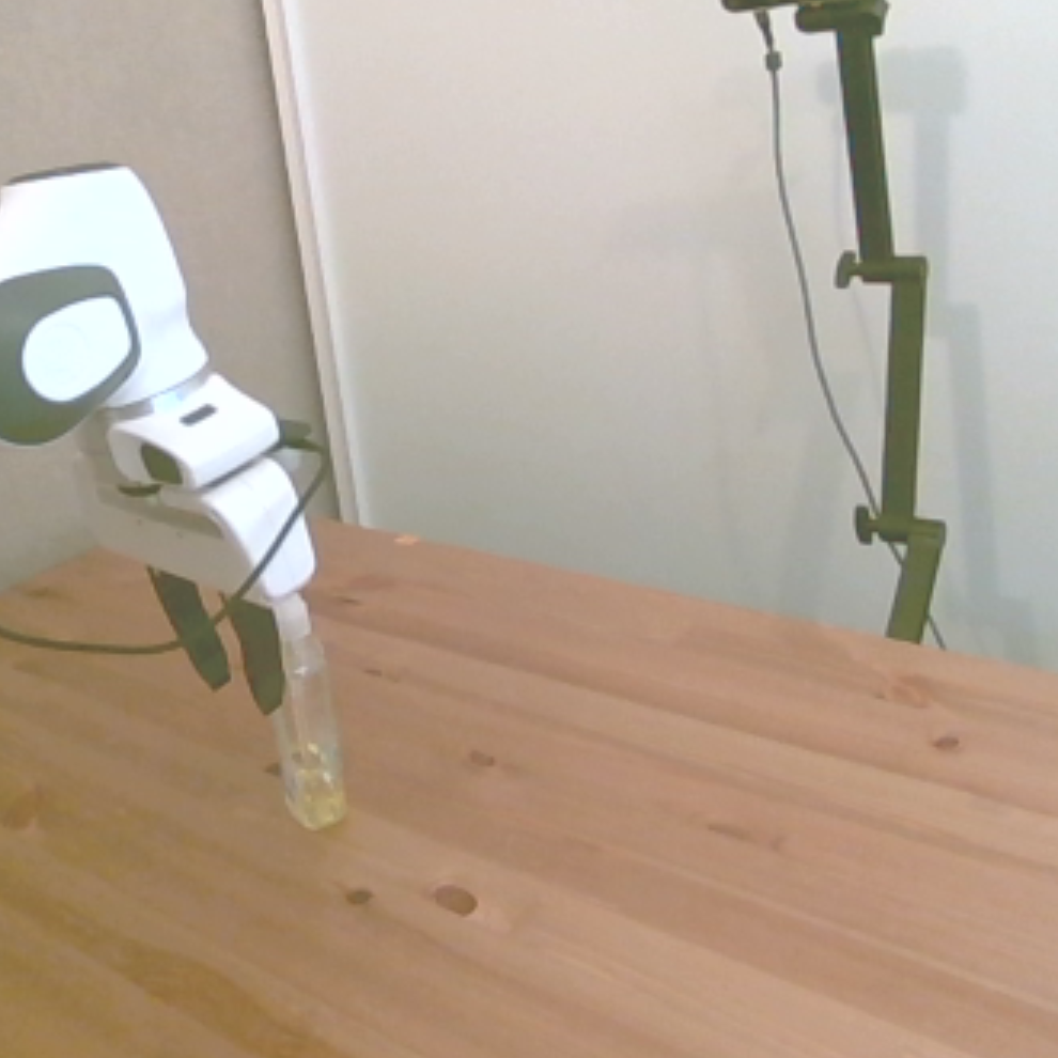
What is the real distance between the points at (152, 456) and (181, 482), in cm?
2.4
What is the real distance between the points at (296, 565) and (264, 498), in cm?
4.3
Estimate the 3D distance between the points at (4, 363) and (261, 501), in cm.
15.9
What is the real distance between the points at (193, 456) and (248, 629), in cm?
12.9
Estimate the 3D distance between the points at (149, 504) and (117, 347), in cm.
14.3
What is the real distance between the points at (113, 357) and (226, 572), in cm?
14.6
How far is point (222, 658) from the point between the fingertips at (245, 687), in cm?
3.4
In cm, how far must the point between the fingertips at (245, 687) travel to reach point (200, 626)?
4.9
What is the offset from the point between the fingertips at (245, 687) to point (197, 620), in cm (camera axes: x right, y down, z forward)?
-3.2, -4.1, 1.0
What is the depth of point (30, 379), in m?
0.616
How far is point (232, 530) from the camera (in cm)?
68.1
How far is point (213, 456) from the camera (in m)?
0.678
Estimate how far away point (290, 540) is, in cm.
69.9
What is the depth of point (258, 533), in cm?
68.6
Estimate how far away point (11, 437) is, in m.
0.623
